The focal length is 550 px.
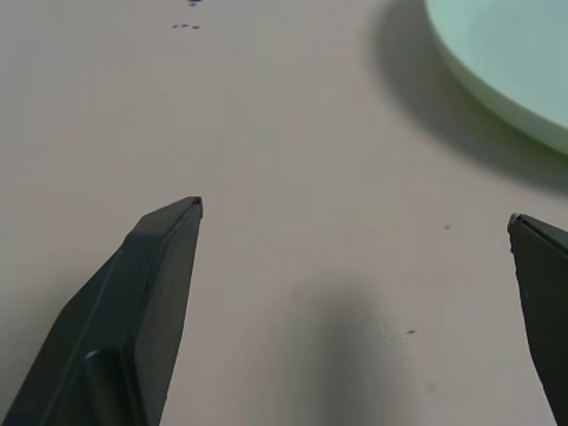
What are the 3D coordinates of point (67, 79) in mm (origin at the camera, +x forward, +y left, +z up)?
(260, 102, 63)

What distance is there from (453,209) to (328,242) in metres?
0.047

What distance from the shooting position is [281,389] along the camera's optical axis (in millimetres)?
158

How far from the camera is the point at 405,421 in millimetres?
146

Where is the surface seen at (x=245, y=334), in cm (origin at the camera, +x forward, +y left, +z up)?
(17.1, 1.2, -3.7)

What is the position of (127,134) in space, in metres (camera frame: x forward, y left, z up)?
(0.230, 0.065, 0.033)

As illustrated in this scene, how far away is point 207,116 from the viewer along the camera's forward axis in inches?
9.34

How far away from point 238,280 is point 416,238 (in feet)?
0.205

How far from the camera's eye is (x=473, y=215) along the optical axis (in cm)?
19.2

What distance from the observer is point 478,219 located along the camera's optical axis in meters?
0.191

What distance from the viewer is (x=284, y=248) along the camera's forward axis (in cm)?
19.1

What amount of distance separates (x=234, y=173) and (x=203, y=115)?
1.50 inches

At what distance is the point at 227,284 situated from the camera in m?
0.184

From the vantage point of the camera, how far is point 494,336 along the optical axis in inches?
6.20

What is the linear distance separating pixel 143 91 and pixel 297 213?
0.101 m

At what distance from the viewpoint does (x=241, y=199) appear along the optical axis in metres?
0.207
